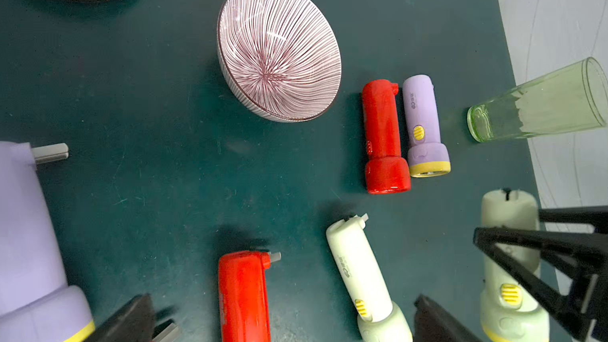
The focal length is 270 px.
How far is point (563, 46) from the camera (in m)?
0.51
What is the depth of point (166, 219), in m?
0.21
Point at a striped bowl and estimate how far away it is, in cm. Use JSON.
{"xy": [278, 55], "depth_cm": 26.0}
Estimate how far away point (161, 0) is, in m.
0.23
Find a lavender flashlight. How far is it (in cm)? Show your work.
Location: (427, 153)
Edge pixels: (413, 76), (431, 176)
Apparent span = sqrt((431 - 413)^2 + (176 - 76)^2) = 102 px
Real span ≈ 12.2 cm
Distance = focal length * real span / apparent span = 270 * 12.2 / 102 = 32.3 cm
